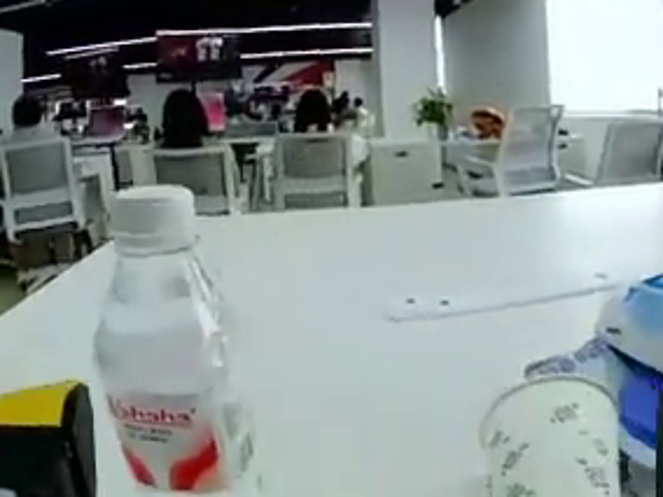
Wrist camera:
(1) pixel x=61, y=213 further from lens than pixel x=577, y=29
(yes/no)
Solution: no
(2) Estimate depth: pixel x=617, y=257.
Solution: Around 1.9 feet.
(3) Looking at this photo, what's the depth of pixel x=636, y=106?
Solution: Maybe 9.4 feet.
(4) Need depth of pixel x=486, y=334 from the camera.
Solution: It's 1.4 feet away.
